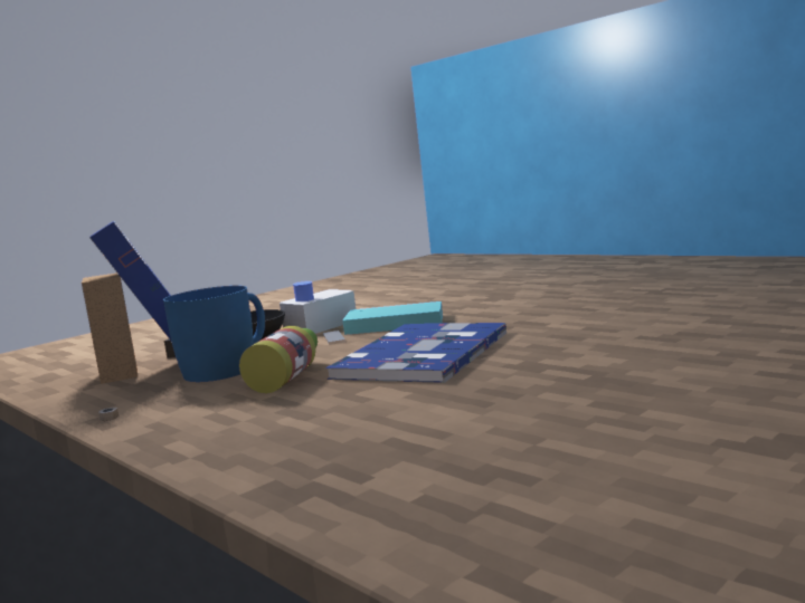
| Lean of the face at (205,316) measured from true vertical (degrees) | 1 |
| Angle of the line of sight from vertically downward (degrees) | 80 |
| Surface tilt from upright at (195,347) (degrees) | 4 |
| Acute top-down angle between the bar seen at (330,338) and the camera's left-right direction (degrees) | 77 |
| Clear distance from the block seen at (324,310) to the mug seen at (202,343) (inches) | 4 |
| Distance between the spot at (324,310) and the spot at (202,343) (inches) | 10 |
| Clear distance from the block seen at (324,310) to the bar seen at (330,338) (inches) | 1 |
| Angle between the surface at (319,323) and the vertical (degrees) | 0 |
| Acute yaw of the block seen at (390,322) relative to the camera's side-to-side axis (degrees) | 5 |
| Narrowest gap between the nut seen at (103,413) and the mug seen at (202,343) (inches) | 4 |
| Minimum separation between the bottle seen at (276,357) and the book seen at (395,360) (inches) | 1 |
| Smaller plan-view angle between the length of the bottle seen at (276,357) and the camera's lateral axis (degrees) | 75 |
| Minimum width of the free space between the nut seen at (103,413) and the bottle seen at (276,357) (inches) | 5 |
